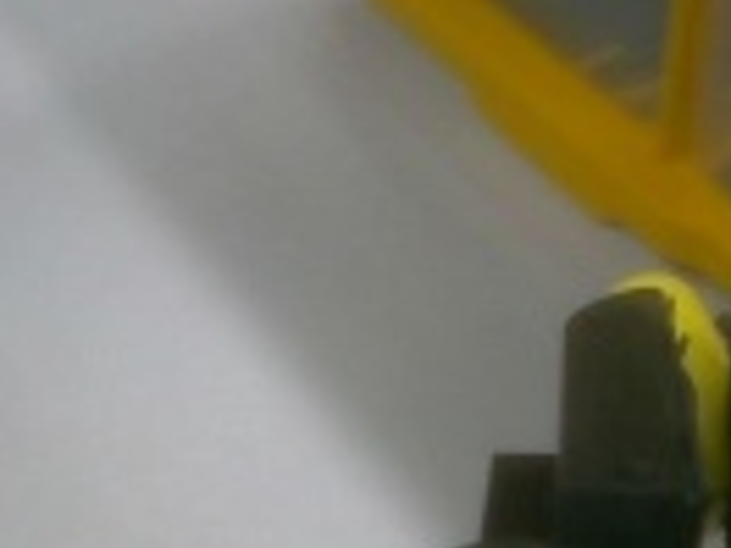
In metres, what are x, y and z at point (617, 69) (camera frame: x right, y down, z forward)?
(0.062, -0.050, 0.290)

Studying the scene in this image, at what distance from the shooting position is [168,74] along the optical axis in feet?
1.16

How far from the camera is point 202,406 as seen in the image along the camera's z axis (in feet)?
0.92

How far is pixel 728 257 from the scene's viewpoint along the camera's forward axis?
267 mm

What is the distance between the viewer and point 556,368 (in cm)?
27.6

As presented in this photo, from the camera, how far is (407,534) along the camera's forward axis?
0.25 metres

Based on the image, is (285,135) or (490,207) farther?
(285,135)

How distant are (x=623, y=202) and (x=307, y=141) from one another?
0.09 m

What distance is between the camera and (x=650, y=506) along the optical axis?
0.07 metres

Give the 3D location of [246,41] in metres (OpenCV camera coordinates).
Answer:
(-0.032, -0.067, 0.361)

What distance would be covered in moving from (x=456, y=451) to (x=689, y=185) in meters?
0.08

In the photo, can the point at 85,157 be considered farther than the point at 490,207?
Yes

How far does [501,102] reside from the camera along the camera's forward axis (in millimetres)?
315

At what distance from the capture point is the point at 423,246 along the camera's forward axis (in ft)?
1.00

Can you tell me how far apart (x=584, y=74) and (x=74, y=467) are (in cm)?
15.2

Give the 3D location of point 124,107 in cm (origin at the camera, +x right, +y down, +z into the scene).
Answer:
(-6.3, -4.5, 34.7)

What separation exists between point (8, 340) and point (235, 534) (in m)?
0.08

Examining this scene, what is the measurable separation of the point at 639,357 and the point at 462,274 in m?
0.21

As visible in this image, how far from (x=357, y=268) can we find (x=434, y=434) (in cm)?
5.3

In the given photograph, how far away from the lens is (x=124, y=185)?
32.8 cm
